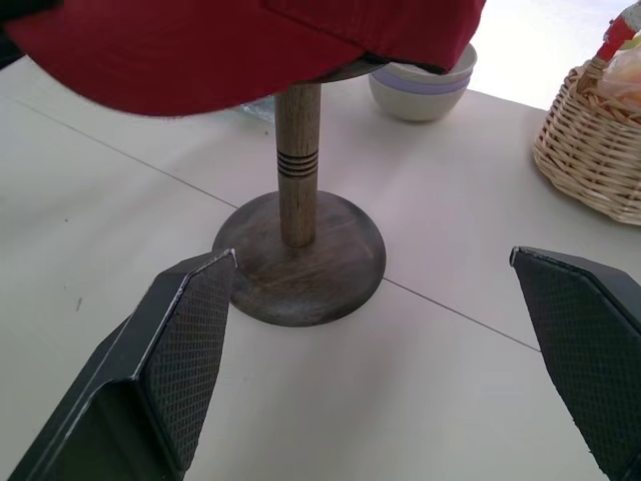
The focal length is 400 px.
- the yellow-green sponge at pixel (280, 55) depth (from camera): Not in frame
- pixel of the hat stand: (296, 164)
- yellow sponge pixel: Can't see any yellow sponge
